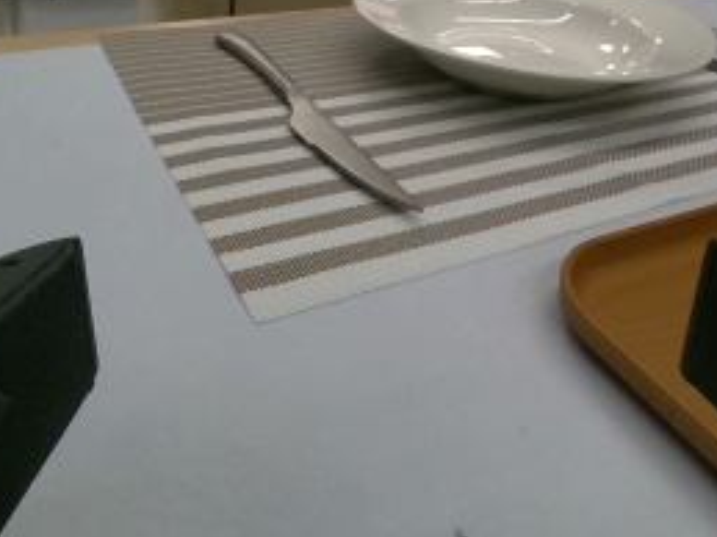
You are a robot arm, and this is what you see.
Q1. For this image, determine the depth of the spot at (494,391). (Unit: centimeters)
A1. 18.1 centimeters

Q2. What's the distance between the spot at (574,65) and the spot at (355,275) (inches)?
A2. 10.1 inches

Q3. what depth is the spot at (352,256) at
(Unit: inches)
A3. 8.8 inches

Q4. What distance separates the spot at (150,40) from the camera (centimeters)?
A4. 38.6 centimeters

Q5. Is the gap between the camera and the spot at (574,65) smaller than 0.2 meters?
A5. No

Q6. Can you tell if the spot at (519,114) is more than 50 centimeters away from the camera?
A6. No

